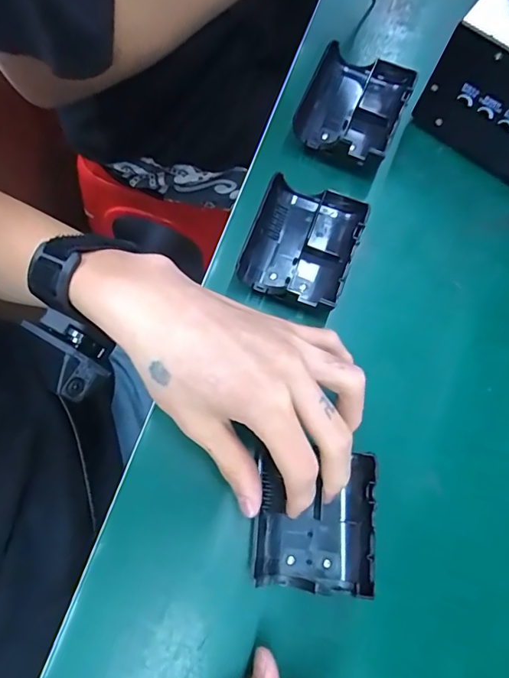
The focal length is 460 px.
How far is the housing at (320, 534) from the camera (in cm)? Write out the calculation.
Opposite edges: (356, 453), (356, 597)
Physical size ≈ 8.4 cm
Size in pixels = 597 - 453 = 144 px
Depth = focal length * physical size / size in pixels = 460 * 8.4 / 144 = 26.8 cm
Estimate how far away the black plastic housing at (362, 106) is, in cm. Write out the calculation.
Opposite edges: (381, 60), (336, 161)
Physical size ≈ 8.0 cm
Size in pixels = sqrt((381 - 336)^2 + (161 - 60)^2) = 111 px
Depth = focal length * physical size / size in pixels = 460 * 8.0 / 111 = 33.2 cm
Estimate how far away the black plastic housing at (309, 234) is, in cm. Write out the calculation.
Opposite edges: (330, 190), (289, 306)
Physical size ≈ 8.3 cm
Size in pixels = sqrt((330 - 289)^2 + (306 - 190)^2) = 123 px
Depth = focal length * physical size / size in pixels = 460 * 8.3 / 123 = 31.0 cm
